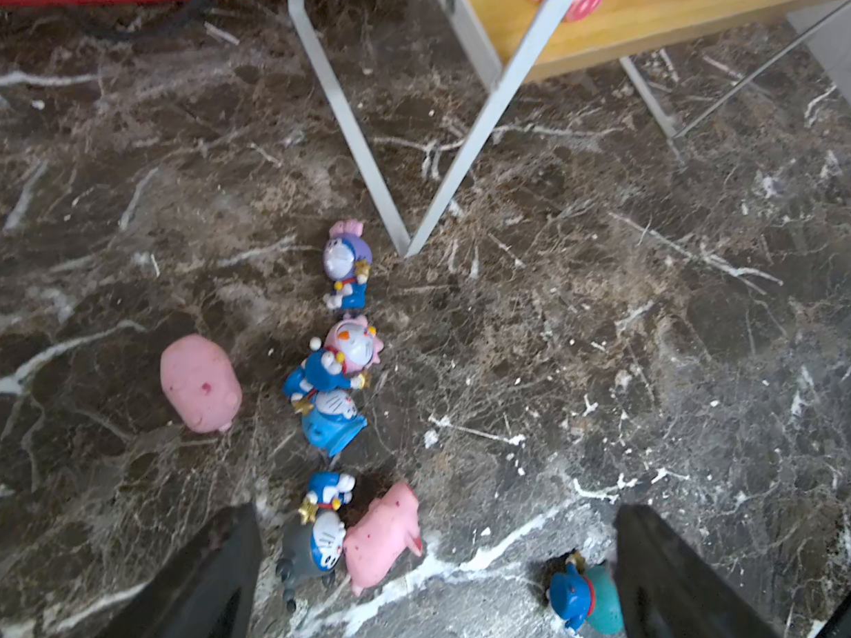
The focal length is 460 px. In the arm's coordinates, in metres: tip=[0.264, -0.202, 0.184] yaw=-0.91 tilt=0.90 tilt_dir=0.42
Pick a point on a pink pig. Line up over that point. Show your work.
Pink pig: at (383, 538)
Going straight down, the gripper lands at: (344, 494)
Offset right in the image ~ 0.018 m
Offset up in the image ~ -0.018 m
Image right, in the arm's axes = (cos(yaw), sin(yaw)) = (cos(-0.91), sin(-0.91)) = (0.614, -0.790)
Image up, in the arm's axes = (-sin(yaw), cos(yaw)) = (0.790, 0.614)
Move = offset right * image right + offset up * image up = 0.018 * (0.614, -0.790) + (-0.018) * (0.790, 0.614) = (-0.003, -0.025) m
Target = tip + move = (0.264, -0.202) + (-0.003, -0.025) = (0.261, -0.227) m
Length of the move = sqrt((-0.003)**2 + (-0.025)**2) = 0.025 m
Lined up before the move (within 0.02 m)? 0.025 >= 0.02, so no
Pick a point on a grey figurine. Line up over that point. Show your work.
Grey figurine: at (314, 550)
Going straight down, the gripper lands at: (344, 494)
Offset right in the image ~ -0.014 m
Offset up in the image ~ -0.022 m
Image right, in the arm's axes = (cos(yaw), sin(yaw)) = (cos(-0.91), sin(-0.91)) = (0.614, -0.790)
Image up, in the arm's axes = (-sin(yaw), cos(yaw)) = (0.790, 0.614)
Move = offset right * image right + offset up * image up = -0.014 * (0.614, -0.790) + (-0.022) * (0.790, 0.614) = (-0.026, -0.002) m
Target = tip + move = (0.264, -0.202) + (-0.026, -0.002) = (0.238, -0.204) m
Length of the move = sqrt((-0.026)**2 + (-0.002)**2) = 0.026 m
Lined up before the move (within 0.02 m)? 0.026 >= 0.02, so no
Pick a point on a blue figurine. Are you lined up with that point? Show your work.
Blue figurine: at (583, 592)
Going straight down, the gripper lands at: (344, 494)
Offset right in the image ~ 0.130 m
Offset up in the image ~ -0.046 m
Image right, in the arm's axes = (cos(yaw), sin(yaw)) = (cos(-0.91), sin(-0.91)) = (0.614, -0.790)
Image up, in the arm's axes = (-sin(yaw), cos(yaw)) = (0.790, 0.614)
Move = offset right * image right + offset up * image up = 0.130 * (0.614, -0.790) + (-0.046) * (0.790, 0.614) = (0.043, -0.131) m
Target = tip + move = (0.264, -0.202) + (0.043, -0.131) = (0.307, -0.333) m
Length of the move = sqrt(0.043**2 + (-0.131)**2) = 0.138 m
Lined up (within 0.02 m)? 0.138 >= 0.02, so no
